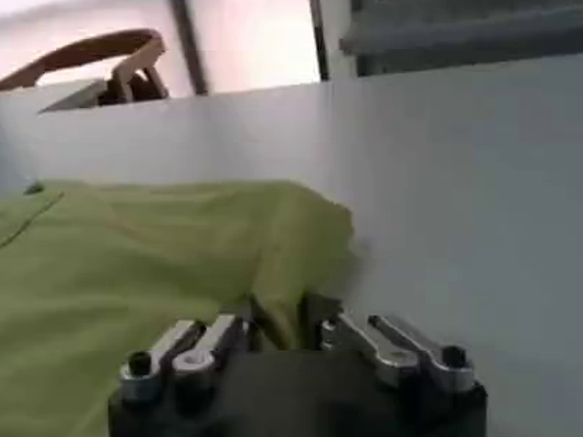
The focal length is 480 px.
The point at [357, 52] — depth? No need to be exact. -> About 1.04 m
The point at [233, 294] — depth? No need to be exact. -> About 0.24 m
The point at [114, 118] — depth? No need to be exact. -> About 0.60 m
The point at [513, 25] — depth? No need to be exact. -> About 0.93 m
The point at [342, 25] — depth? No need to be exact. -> About 1.22 m
